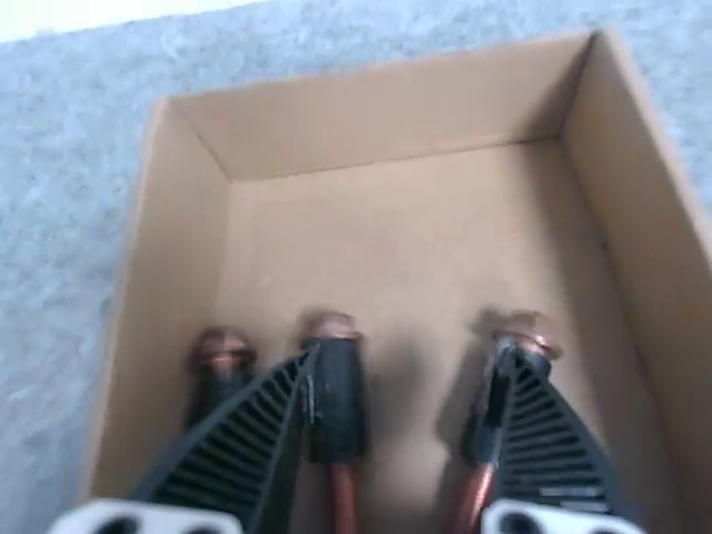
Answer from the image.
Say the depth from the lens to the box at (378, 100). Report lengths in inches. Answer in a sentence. The depth of the box at (378, 100) is 7.3 in.
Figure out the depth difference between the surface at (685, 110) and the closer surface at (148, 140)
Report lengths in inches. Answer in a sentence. The additional distance from the camera to the surface at (685, 110), beyond the surface at (148, 140), is 1.9 in.
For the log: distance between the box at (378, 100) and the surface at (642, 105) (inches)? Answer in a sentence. The real-world distance between the box at (378, 100) and the surface at (642, 105) is approximately 3.4 in.
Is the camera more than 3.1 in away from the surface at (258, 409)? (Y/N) Y
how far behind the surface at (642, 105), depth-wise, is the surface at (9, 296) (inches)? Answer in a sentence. The distance from the camera to the surface at (9, 296) exceeds that to the surface at (642, 105) by 2.6 in.
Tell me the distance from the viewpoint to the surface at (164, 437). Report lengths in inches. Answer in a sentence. In this image, the depth of the surface at (164, 437) is roughly 5.8 in.
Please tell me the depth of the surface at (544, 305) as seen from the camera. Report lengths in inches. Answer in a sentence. The range from the camera to the surface at (544, 305) is 7.0 in.
